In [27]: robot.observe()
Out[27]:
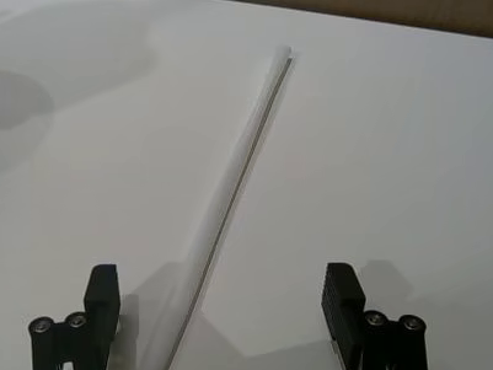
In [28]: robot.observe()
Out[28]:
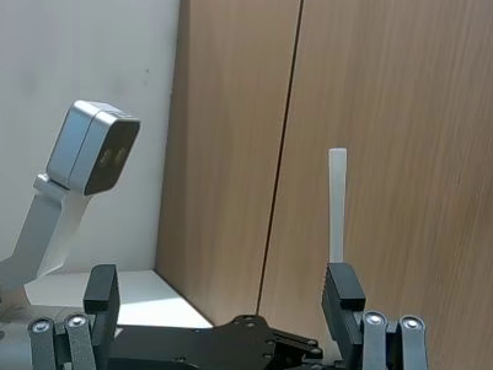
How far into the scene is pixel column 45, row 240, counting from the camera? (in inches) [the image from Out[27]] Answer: about 7.7 inches
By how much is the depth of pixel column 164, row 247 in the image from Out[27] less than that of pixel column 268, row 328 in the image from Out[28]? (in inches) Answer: 2.7 inches
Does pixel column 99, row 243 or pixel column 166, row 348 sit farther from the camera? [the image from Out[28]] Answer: pixel column 99, row 243
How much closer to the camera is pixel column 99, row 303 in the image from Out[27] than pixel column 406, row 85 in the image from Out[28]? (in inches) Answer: 11.9 inches
